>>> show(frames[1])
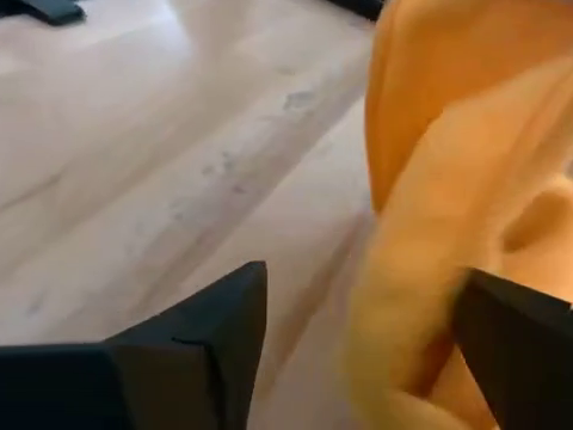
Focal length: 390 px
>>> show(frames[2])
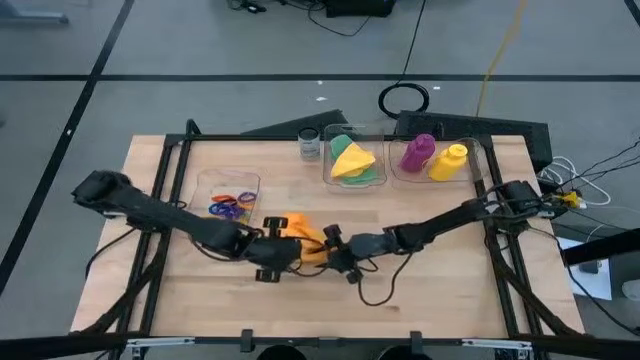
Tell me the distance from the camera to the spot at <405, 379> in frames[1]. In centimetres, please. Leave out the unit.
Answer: 9.8
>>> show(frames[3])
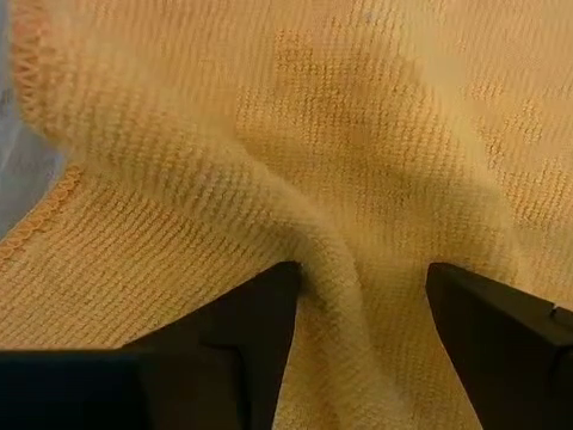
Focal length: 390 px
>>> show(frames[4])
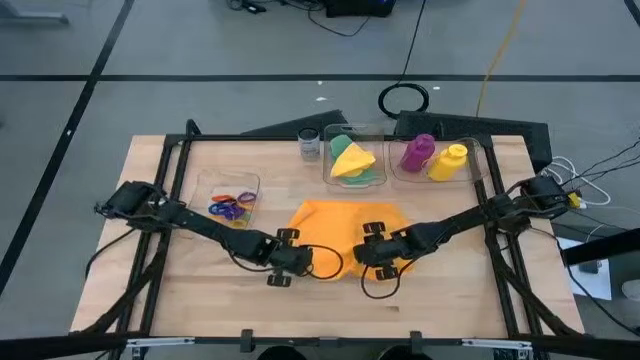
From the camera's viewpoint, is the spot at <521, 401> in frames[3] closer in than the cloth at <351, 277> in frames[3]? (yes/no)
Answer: Yes.
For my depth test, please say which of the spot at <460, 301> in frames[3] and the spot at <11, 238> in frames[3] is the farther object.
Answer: spot at <11, 238> in frames[3]
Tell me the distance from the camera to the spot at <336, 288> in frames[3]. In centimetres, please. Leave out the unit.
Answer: 10.6
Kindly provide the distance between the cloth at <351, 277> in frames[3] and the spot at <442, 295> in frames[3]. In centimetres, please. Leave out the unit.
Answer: 2.6
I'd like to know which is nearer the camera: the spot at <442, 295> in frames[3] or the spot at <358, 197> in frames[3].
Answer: spot at <442, 295> in frames[3]
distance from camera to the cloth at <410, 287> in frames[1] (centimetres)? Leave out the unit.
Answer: 9.1
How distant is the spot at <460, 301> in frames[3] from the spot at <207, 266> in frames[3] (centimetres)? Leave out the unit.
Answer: 6.4
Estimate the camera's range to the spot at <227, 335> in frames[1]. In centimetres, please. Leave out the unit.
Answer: 7.1
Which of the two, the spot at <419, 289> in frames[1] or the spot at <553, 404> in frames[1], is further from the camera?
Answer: spot at <419, 289> in frames[1]
